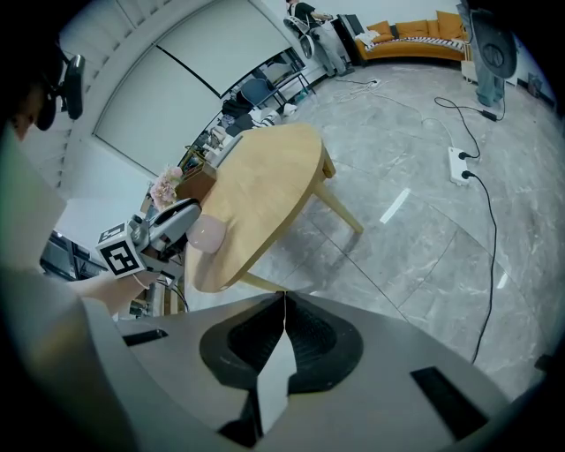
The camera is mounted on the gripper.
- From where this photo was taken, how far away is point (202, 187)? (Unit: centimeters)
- Somewhere near 49.9 cm.
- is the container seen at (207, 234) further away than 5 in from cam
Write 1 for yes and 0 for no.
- 1
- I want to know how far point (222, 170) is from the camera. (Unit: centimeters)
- Looks like 52.4 cm.
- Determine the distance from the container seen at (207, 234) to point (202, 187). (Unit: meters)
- The distance is about 0.375 m.
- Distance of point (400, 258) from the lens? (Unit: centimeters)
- I'd say 41.0 cm.
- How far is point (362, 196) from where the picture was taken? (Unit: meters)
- 0.596 m, roughly.
